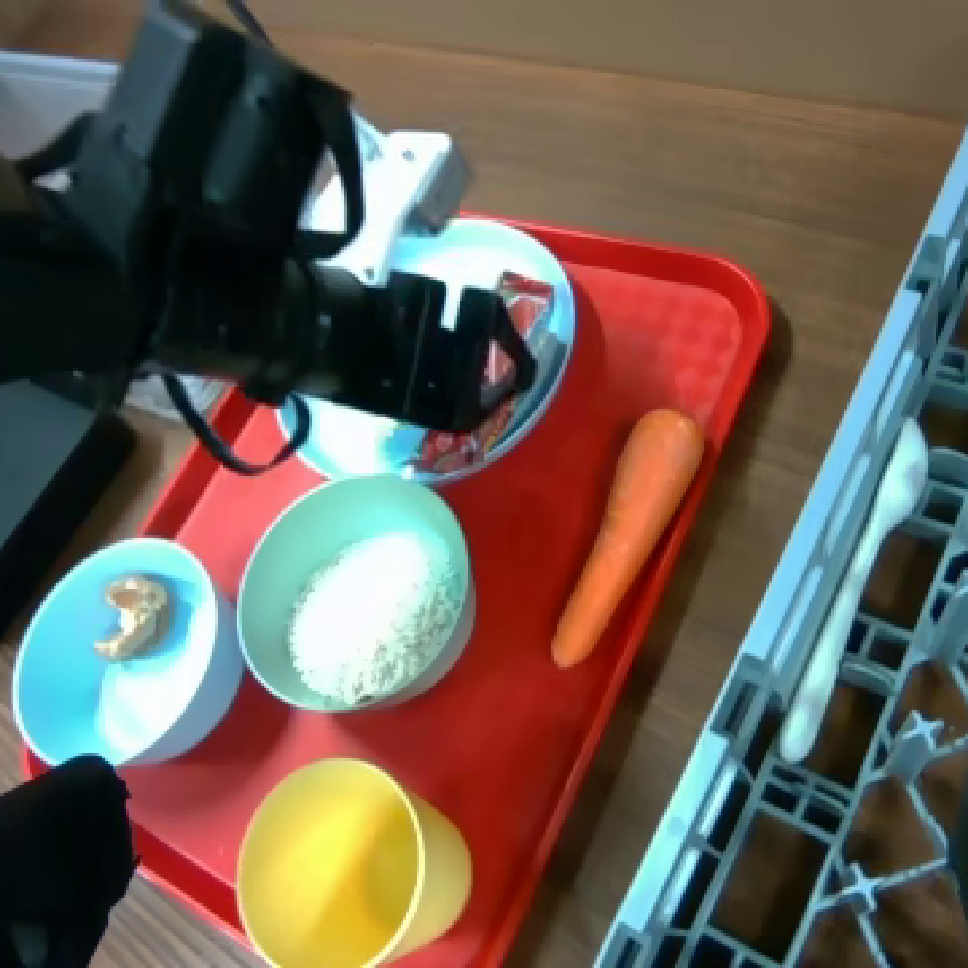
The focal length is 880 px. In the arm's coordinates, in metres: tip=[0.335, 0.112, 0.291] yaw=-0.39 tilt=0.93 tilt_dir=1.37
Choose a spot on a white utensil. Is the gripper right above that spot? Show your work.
White utensil: pixel (907, 469)
Where the gripper would land: (714, 900)
Error right in the image ≈ 0.097 m
Error up in the image ≈ 0.164 m
Image right, in the arm's axes = (cos(yaw), sin(yaw)) = (cos(-0.39), sin(-0.39)) = (0.925, -0.380)
Image up, in the arm's axes = (-sin(yaw), cos(yaw)) = (0.380, 0.925)
Move = error right × image right + error up × image up = 0.097 × (0.925, -0.380) + 0.164 × (0.380, 0.925) = (0.152, 0.115) m
New position = tip + move = (0.335, 0.112) + (0.152, 0.115) = (0.487, 0.227) m
Length of the move = √(0.152² + 0.115²) = 0.191 m
Lined up (within 0.02 m)? 0.191 ≥ 0.02, so no
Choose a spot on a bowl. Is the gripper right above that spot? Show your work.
Bowl: pixel (130, 711)
Where the gripper would land: (714, 900)
Error right in the image ≈ -0.298 m
Error up in the image ≈ 0.091 m
Image right, in the arm's axes = (cos(yaw), sin(yaw)) = (cos(-0.39), sin(-0.39)) = (0.925, -0.380)
Image up, in the arm's axes = (-sin(yaw), cos(yaw)) = (0.380, 0.925)
Move = error right × image right + error up × image up = -0.298 × (0.925, -0.380) + 0.091 × (0.380, 0.925) = (-0.241, 0.197) m
New position = tip + move = (0.335, 0.112) + (-0.241, 0.197) = (0.094, 0.309) m
Length of the move = √((-0.241)² + 0.197²) = 0.311 m
Lined up (within 0.02 m)? 0.311 ≥ 0.02, so no
